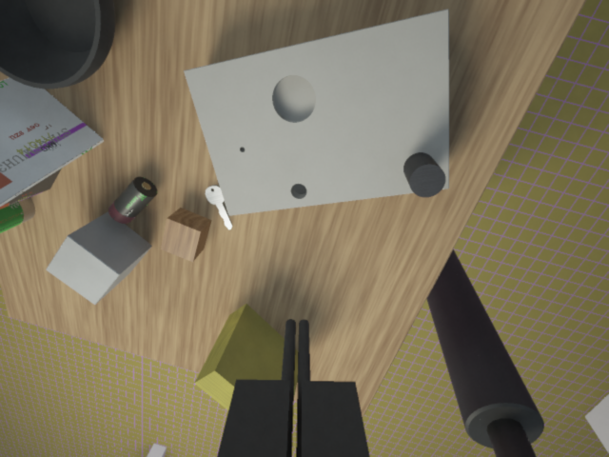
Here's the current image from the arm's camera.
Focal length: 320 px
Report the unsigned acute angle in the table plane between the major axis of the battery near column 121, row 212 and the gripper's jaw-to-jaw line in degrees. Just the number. 43
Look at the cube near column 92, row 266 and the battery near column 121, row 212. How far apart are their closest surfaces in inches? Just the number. 0.7
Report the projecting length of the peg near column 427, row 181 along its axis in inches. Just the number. 1.4
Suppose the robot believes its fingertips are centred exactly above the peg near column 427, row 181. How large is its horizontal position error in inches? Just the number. 2.8
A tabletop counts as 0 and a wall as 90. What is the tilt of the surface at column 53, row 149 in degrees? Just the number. 62
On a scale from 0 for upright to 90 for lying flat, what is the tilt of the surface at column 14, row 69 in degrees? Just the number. 9
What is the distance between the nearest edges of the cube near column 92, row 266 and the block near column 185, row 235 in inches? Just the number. 1.3
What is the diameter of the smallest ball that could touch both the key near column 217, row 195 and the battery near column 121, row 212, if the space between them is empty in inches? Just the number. 2.0
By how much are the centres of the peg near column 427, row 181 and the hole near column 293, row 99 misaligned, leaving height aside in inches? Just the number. 4.4
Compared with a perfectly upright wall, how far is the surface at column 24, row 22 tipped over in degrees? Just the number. 49
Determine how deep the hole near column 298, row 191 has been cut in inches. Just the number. 0.5
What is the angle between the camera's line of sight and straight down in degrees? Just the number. 28
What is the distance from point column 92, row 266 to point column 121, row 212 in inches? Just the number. 2.4
